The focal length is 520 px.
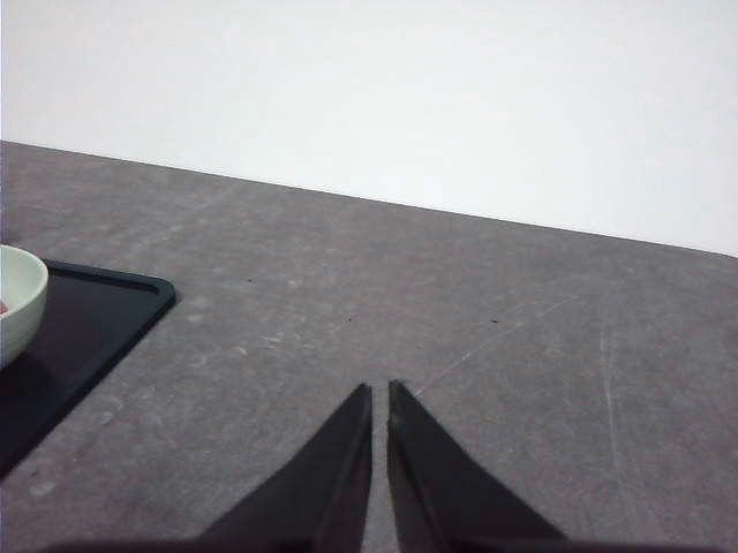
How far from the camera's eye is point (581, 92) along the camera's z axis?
2.072ft

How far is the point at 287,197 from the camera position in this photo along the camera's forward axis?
0.693 meters

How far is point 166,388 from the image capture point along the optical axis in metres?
0.334

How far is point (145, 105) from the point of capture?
710mm

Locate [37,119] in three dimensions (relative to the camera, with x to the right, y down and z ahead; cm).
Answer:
(-48.2, -22.0, 73.9)

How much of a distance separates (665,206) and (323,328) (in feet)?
1.653

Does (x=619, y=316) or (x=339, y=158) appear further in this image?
(x=339, y=158)

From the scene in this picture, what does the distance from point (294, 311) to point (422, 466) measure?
1.184 ft

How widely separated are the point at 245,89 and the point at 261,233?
0.745 feet

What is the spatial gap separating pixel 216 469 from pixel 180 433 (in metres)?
0.035

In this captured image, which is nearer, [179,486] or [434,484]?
[434,484]

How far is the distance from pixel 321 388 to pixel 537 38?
0.493m

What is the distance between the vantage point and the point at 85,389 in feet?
1.049

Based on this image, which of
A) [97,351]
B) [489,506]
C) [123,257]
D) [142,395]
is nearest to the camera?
[489,506]

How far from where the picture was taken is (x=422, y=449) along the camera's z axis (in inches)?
3.56

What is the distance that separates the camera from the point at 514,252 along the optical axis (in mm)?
619

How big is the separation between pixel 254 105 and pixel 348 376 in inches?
18.12

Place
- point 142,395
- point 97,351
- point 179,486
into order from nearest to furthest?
1. point 179,486
2. point 142,395
3. point 97,351

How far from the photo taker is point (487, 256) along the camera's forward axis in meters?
0.597

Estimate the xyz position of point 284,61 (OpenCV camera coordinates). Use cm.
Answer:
(-12.0, -27.0, 66.2)

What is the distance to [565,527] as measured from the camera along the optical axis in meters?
0.277

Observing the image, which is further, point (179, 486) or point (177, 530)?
point (179, 486)

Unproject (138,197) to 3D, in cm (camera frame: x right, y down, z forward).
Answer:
(-28.6, -9.3, 62.5)
